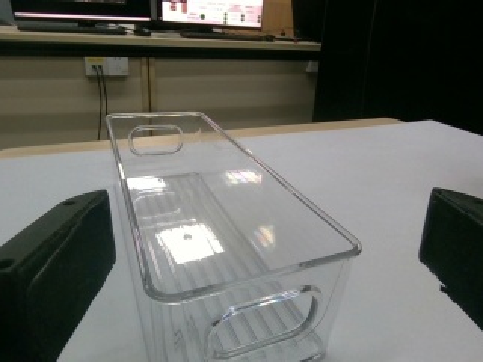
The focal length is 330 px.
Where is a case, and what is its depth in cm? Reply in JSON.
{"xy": [242, 254], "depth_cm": 25.6}
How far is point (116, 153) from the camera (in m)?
0.23
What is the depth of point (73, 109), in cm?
136.8
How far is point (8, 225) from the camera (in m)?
0.27
